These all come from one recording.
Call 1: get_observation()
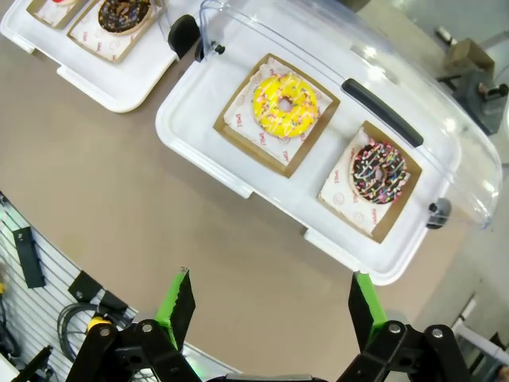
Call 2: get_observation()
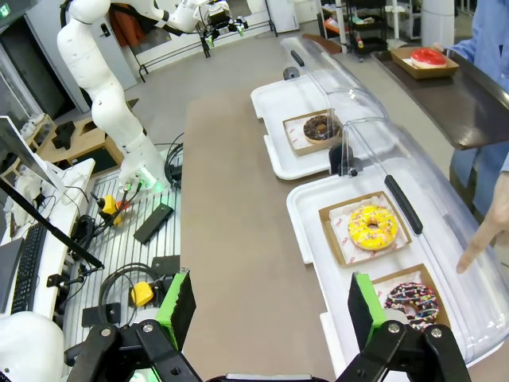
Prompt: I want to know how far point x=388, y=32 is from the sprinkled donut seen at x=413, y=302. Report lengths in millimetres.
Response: 3354

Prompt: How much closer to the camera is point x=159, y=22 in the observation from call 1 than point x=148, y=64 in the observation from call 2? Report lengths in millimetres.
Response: 3465

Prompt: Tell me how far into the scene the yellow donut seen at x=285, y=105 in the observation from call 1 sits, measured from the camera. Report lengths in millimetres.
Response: 413

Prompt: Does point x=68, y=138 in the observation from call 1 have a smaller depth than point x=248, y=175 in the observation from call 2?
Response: yep

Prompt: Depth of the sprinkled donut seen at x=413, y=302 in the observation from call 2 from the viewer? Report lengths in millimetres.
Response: 391

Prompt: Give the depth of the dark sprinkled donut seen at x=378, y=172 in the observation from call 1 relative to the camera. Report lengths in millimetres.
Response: 412

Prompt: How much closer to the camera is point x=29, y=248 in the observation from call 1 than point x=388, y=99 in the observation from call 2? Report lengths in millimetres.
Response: 1606

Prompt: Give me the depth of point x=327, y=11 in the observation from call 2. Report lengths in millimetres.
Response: 2764

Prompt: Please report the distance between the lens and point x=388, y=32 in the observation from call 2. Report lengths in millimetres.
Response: 2696

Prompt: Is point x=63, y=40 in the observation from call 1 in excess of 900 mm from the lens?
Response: nope

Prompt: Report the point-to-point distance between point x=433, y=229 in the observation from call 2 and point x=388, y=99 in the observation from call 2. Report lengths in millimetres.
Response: 2019

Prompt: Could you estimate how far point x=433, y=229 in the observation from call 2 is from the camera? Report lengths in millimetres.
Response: 488

